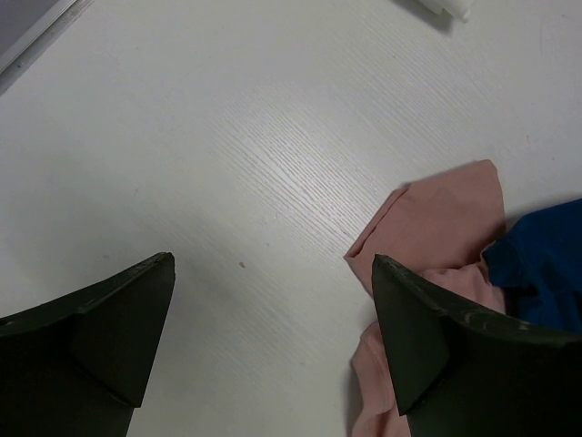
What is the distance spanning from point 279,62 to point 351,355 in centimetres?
28.6

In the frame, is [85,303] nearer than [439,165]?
Yes

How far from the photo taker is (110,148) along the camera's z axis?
1.025ft

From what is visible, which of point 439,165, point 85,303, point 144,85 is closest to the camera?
point 85,303

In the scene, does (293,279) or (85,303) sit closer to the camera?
(85,303)

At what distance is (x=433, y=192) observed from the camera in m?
0.340

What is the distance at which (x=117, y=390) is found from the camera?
0.333 feet

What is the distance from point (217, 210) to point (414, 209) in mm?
186

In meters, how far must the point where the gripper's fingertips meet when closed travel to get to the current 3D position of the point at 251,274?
0.187

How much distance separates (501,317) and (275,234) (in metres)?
0.259

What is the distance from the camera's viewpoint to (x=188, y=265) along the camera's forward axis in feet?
1.064

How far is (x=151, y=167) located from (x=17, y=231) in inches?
5.00

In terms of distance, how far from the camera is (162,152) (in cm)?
31.8

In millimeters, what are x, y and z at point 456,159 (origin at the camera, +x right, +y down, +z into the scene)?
(171, -62, 353)

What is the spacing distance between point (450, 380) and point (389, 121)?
0.303 meters

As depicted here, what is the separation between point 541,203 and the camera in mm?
367

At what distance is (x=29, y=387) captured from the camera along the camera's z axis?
0.221 ft

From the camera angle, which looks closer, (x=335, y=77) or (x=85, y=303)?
(x=85, y=303)

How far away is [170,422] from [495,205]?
374 millimetres

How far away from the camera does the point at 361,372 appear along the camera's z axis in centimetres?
33.4

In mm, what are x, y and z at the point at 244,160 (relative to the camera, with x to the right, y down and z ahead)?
(-37, -56, 327)

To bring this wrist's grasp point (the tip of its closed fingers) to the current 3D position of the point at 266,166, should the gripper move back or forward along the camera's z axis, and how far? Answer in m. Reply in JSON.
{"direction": "forward", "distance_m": 0.180}

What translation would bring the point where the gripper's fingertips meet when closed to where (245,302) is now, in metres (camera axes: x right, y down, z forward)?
(-0.031, 0.058, 0.183)

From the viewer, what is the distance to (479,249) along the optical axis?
13.75 inches

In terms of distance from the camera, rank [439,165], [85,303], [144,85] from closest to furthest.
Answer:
[85,303]
[144,85]
[439,165]

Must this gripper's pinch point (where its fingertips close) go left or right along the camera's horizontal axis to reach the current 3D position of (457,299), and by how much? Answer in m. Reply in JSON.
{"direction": "right", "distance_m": 0.052}

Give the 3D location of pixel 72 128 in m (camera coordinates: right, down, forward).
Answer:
(-0.185, -0.081, 0.308)
